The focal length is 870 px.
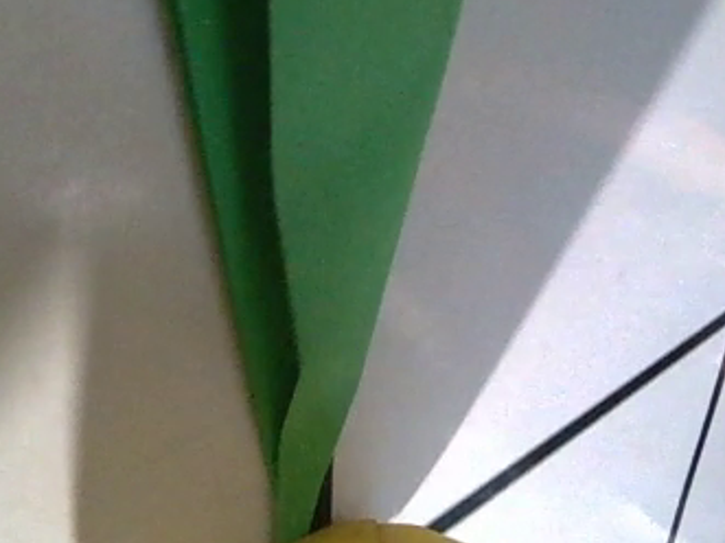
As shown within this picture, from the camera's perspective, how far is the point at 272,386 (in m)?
0.07

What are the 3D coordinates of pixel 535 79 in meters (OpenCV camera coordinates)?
(0.017, -0.019, 0.084)

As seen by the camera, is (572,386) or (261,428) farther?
(572,386)

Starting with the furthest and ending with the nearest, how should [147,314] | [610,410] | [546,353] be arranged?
[610,410], [546,353], [147,314]

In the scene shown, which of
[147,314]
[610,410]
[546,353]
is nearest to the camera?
[147,314]

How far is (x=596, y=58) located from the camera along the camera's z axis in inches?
3.56

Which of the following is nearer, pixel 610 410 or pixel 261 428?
pixel 261 428

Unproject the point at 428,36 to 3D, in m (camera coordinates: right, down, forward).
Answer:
(0.005, -0.019, 0.068)

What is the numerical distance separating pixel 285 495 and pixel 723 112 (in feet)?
0.26

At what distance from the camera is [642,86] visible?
99 millimetres

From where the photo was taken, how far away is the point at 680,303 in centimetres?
13.5

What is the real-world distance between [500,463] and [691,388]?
58 millimetres

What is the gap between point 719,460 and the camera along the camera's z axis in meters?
0.19

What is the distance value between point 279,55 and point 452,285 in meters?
0.04

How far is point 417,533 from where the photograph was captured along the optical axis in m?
0.09

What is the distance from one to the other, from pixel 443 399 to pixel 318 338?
2.6cm

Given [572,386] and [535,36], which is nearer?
[535,36]

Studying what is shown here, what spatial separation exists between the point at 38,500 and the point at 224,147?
0.03 metres

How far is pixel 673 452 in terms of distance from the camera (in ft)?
0.54

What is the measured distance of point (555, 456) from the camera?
0.12 m

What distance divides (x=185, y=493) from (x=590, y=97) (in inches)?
2.26

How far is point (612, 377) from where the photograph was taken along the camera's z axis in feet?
0.42

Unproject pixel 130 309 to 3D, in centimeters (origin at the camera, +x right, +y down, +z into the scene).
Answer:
(-1.7, 0.3, 6.2)
